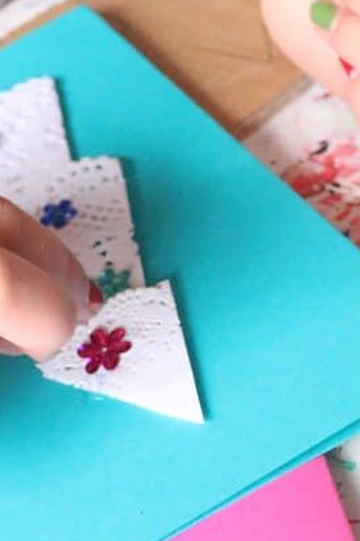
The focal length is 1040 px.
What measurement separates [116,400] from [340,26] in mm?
186

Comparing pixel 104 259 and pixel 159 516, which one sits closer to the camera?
pixel 159 516

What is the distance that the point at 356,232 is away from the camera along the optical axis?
1.51ft

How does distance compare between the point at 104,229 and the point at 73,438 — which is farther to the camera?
the point at 104,229

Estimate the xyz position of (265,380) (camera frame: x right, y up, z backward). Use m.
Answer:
(0.03, -0.04, -0.40)

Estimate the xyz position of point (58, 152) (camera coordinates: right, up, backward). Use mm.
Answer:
(-61, 59, -516)

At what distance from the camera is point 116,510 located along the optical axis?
0.38 metres

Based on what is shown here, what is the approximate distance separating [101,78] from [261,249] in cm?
16

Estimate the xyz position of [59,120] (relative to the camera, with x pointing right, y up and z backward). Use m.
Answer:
(-0.06, 0.08, -0.53)

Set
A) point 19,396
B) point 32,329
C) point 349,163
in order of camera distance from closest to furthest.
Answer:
point 32,329 → point 19,396 → point 349,163

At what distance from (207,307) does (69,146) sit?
137 mm

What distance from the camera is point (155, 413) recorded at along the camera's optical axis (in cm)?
40

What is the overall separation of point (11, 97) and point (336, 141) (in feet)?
0.57

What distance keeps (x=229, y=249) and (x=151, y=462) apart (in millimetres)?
108

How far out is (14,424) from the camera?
408mm

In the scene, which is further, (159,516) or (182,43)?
(182,43)

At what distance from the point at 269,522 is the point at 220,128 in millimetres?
208

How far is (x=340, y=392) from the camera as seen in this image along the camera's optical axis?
39 cm

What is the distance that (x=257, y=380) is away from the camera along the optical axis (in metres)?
0.40

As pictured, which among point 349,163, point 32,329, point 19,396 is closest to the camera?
point 32,329

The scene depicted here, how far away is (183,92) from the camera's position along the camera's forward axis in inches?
21.0

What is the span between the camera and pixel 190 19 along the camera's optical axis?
579 millimetres

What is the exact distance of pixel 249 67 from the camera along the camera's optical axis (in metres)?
0.54
